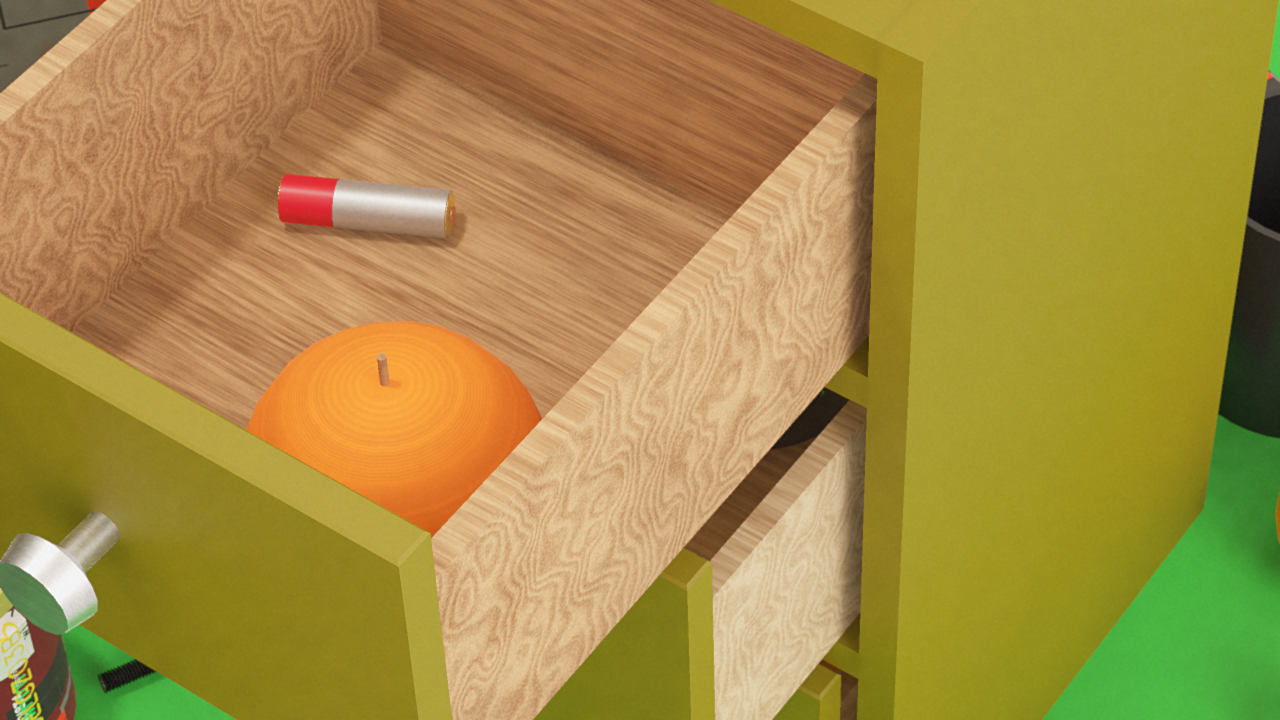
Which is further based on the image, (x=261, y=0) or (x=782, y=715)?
(x=782, y=715)

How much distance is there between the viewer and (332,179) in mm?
1042

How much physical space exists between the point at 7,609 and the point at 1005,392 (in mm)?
353

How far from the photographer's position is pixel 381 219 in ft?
3.40

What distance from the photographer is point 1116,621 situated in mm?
1292

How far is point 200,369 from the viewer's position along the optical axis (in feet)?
3.32

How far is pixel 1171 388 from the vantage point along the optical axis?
122.0cm

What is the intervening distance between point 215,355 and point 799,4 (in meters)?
0.21

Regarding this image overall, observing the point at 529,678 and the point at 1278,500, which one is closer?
the point at 529,678

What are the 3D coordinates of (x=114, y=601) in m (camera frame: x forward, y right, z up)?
(0.932, -0.137, -0.063)

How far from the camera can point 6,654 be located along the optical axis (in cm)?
120.4

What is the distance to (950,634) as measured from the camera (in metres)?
1.13

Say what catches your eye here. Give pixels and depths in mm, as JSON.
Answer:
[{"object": "battery", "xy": [366, 206], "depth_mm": 1036}]

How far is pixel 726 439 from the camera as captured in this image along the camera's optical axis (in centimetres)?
96.3

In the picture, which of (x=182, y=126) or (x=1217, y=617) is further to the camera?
(x=1217, y=617)

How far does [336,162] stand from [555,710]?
17.7 centimetres

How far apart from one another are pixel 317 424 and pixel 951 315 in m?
0.20

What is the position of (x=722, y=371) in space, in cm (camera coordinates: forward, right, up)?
(93.9, 2.2, -0.3)
